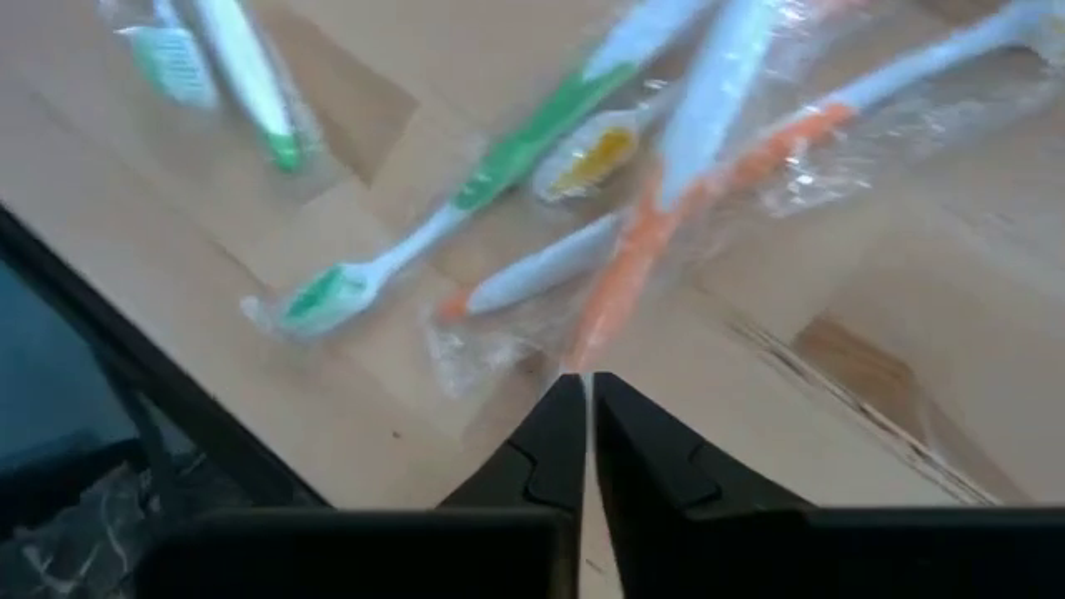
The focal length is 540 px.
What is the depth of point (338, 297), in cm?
16.3
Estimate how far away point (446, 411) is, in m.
0.17
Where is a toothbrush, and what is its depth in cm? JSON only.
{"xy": [242, 55], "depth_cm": 17.1}
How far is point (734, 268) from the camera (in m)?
0.14
